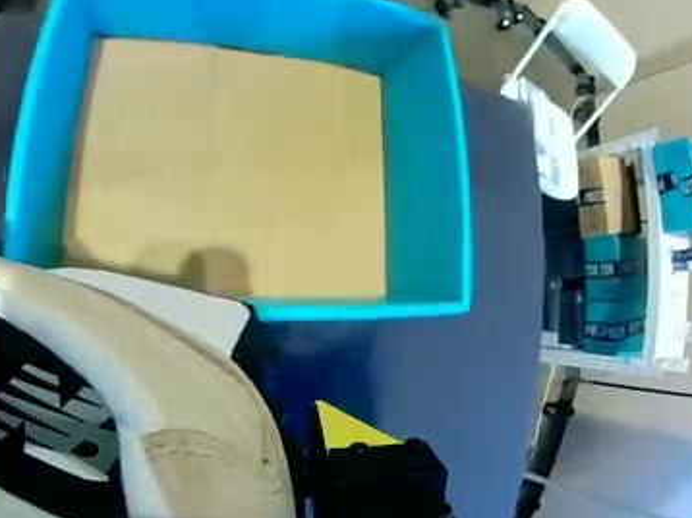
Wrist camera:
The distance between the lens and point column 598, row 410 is 62.2 inches.
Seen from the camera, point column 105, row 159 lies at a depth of 13.6 inches.
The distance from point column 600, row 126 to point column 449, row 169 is 89.9 inches.
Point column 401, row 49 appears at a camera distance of 16.8 inches.
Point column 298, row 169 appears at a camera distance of 17.1 inches.
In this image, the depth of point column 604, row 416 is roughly 60.5 inches.
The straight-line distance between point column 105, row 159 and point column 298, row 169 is 8.1 inches.
